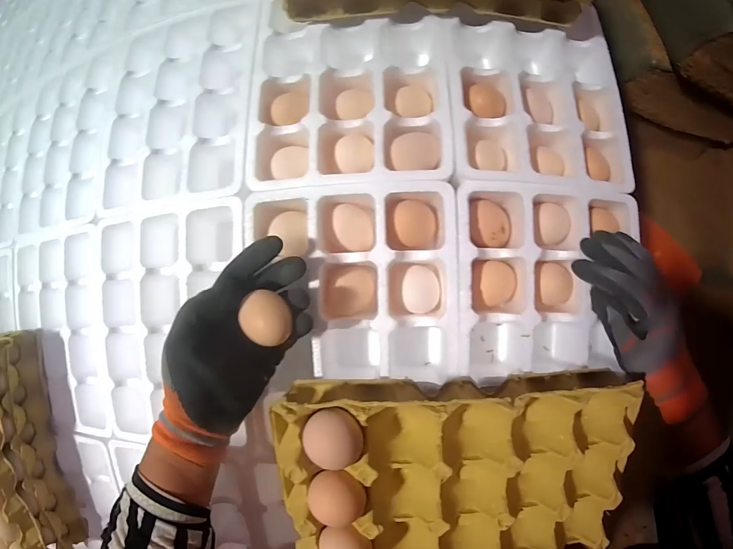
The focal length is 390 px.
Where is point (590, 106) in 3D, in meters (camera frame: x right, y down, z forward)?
(0.239, -0.193, 0.349)

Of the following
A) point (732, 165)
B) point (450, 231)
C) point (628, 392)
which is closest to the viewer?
point (628, 392)

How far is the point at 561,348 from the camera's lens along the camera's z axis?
36.0 cm

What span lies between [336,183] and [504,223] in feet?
0.512

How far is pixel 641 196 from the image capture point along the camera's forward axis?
107.6 cm

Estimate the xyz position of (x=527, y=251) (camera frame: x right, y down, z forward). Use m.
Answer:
(0.138, -0.022, 0.318)

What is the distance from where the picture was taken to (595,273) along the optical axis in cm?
28.1

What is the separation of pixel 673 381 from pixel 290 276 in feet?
1.099

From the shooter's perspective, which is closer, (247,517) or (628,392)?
(628,392)

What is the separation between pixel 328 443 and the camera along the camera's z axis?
23.2 cm

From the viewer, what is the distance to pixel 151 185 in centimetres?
34.7

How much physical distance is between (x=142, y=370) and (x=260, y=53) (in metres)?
0.345

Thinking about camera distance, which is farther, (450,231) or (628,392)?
(450,231)

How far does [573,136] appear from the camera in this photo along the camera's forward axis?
1.046 ft

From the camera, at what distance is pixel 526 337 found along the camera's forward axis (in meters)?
0.318

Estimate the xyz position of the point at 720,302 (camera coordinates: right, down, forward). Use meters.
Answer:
(1.204, 0.046, 0.921)

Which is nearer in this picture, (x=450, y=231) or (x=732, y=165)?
(x=450, y=231)

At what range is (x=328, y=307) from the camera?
350 millimetres

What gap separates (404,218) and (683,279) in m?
1.251

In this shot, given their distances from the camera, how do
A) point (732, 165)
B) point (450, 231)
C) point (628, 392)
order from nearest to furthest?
point (628, 392), point (450, 231), point (732, 165)

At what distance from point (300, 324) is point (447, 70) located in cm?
26.7

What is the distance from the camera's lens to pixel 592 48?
321 mm

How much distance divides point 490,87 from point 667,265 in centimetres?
117.4
